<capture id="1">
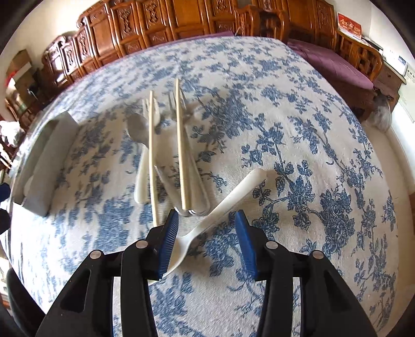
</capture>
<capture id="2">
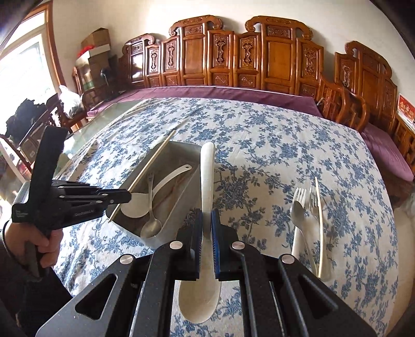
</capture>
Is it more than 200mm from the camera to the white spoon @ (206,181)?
no
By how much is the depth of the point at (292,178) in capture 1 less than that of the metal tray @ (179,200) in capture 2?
93mm
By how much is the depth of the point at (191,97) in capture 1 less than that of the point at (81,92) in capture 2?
983mm
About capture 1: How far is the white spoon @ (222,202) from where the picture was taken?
around 138mm
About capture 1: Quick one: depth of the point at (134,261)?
around 63mm
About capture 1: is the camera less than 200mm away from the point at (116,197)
yes
